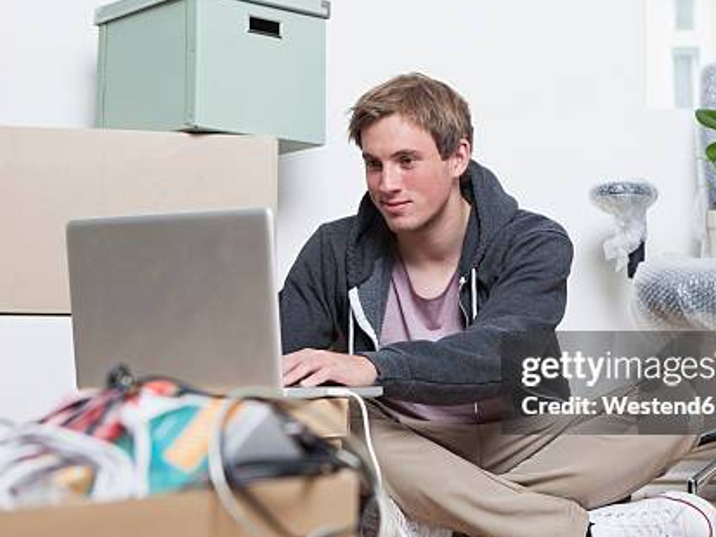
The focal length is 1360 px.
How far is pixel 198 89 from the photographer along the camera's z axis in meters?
2.46

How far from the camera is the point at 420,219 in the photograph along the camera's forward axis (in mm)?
2146

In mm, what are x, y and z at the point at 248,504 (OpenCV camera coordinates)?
(-68, 148, 855)

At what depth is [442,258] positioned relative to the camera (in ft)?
7.39

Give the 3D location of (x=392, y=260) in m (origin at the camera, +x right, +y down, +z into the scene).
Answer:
(0.06, -0.01, 2.26)

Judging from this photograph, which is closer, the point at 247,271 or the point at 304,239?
the point at 247,271

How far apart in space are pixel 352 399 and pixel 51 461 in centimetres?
112

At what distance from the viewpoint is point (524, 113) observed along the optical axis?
3097 mm

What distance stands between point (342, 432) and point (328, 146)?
1773 mm

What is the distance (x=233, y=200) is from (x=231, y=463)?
5.19ft

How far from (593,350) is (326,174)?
713mm

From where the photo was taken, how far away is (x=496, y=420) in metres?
2.22

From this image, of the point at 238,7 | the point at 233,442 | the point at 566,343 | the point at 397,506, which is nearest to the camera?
the point at 233,442

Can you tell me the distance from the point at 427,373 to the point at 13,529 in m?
1.14

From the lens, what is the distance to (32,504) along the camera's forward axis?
0.83m

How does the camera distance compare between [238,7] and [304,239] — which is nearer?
[238,7]

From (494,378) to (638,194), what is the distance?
96 cm

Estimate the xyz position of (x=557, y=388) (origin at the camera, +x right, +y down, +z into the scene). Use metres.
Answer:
(0.33, 0.20, 2.25)

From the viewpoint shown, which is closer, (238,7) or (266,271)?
(266,271)

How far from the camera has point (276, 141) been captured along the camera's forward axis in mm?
2459

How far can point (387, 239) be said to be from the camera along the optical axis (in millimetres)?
2267

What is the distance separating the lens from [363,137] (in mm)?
2211

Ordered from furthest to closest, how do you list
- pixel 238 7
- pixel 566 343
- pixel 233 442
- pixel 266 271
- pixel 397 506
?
pixel 566 343 > pixel 238 7 > pixel 397 506 > pixel 266 271 > pixel 233 442
